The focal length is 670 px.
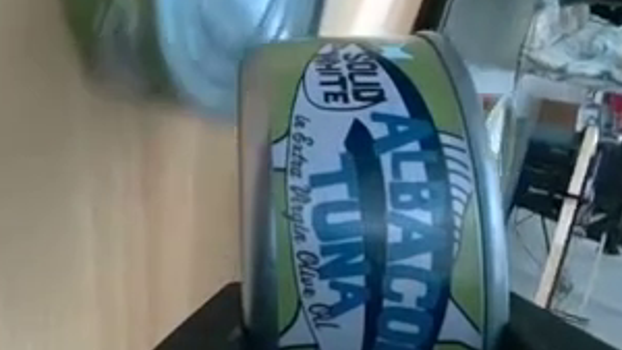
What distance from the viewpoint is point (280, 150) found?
3.51 inches

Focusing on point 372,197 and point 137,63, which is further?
point 137,63

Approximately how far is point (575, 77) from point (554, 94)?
0.166 metres

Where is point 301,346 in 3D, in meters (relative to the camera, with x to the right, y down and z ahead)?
(-0.001, 0.022, 0.085)

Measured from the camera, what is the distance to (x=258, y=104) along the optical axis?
9.4cm

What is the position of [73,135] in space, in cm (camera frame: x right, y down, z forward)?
(-6.6, -1.1, 18.7)

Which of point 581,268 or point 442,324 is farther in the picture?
point 581,268

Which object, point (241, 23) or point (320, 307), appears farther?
point (241, 23)

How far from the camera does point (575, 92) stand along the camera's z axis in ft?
14.860

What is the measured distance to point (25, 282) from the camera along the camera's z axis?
0.184 metres

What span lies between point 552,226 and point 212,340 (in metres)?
3.678

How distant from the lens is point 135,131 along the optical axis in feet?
0.688

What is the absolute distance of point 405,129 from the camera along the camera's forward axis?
9.1 centimetres

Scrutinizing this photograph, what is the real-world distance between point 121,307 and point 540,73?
4.705 m

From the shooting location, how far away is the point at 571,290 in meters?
4.016

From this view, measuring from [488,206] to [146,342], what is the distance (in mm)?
182

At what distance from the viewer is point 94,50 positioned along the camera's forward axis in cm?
17.4

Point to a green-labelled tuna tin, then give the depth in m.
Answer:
(361, 243), 0.086 m
